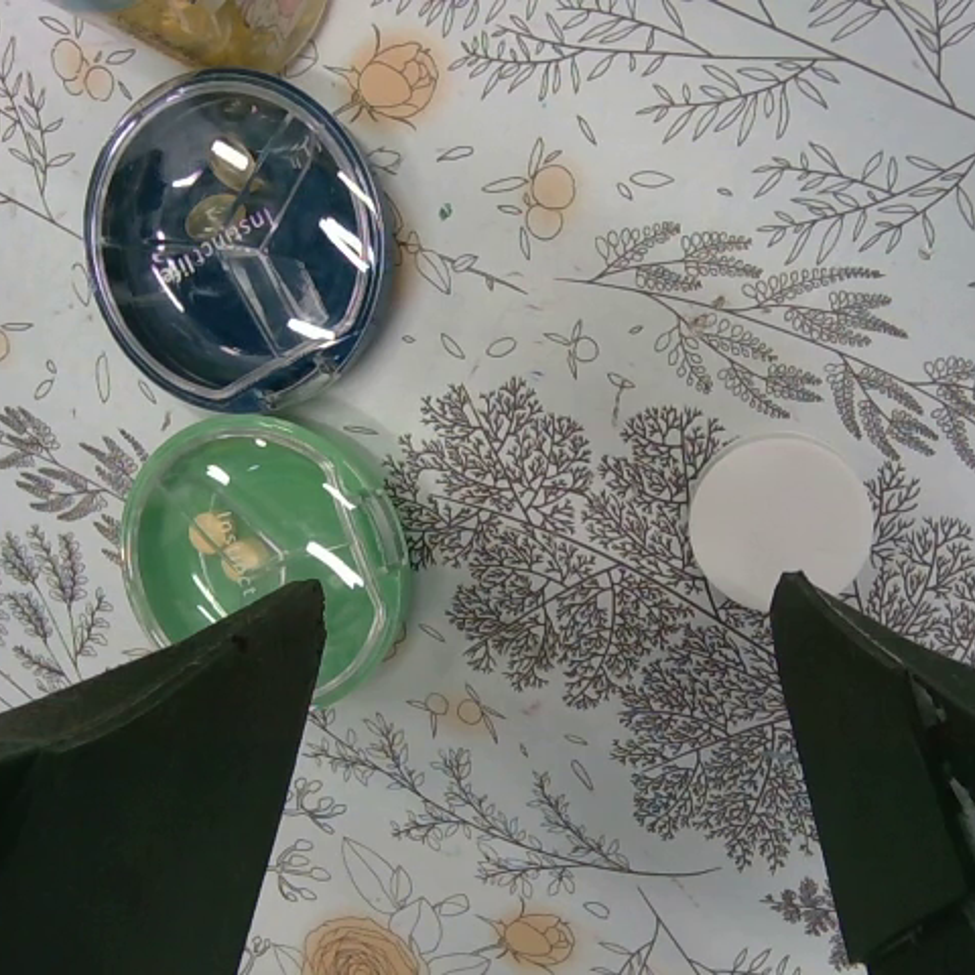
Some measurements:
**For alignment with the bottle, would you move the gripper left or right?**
Left.

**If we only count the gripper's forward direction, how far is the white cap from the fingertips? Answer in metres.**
About 0.027 m.

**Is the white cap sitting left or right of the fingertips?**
Right.

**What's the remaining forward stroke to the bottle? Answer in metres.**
About 0.103 m.

